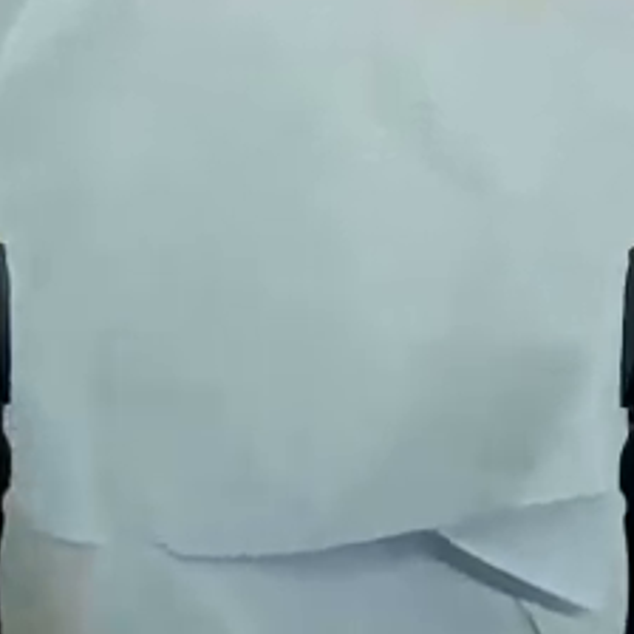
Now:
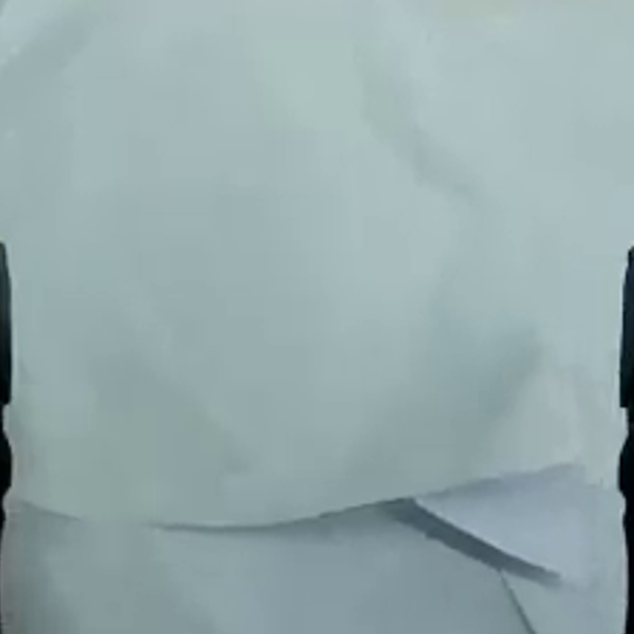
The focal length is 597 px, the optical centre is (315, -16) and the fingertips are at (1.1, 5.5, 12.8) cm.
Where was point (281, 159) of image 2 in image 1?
[298, 168]
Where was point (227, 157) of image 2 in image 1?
[244, 164]
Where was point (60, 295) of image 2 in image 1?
[68, 300]
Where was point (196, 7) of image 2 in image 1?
[215, 10]
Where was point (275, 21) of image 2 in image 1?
[296, 25]
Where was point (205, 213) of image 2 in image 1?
[220, 222]
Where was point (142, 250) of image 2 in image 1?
[156, 258]
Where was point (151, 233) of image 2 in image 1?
[165, 241]
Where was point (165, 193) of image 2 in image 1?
[180, 200]
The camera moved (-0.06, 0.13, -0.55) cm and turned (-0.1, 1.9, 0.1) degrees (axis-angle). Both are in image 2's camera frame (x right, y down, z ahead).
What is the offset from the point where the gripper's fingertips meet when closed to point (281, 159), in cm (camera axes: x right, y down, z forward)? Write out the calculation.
Same point in image 1: (298, 168)
Lens distortion: small
With the camera's turn undone = (298, 168) rotated by (0.1, -1.9, -0.1) degrees = (278, 167)
Shift in y = 167 - 159 = 8 px, too small to triangulate
Estimated depth: about 20.5 cm
Right of the camera: about -1.2 cm
Down from the camera: about 6.2 cm
Offset = (right, down, depth) - fingertips = (-1.2, 6.2, 20.5) - (1.1, 5.5, 12.8) = (-2.3, 0.7, 7.7) cm
If I closed now, would that point be between the fingertips? no
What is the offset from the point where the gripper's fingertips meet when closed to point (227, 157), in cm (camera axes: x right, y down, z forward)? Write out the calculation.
Same point in image 1: (244, 164)
Lens distortion: small
With the camera's turn undone = (244, 164) rotated by (0.1, -1.9, -0.1) degrees = (224, 164)
Shift in y = 164 - 157 = 7 px, too small to triangulate
Estimated depth: about 20.6 cm
Right of the camera: about -3.1 cm
Down from the camera: about 6.2 cm
Offset = (right, down, depth) - fingertips = (-3.1, 6.2, 20.6) - (1.1, 5.5, 12.8) = (-4.2, 0.7, 7.8) cm
If I closed now, would that point be between the fingertips? no
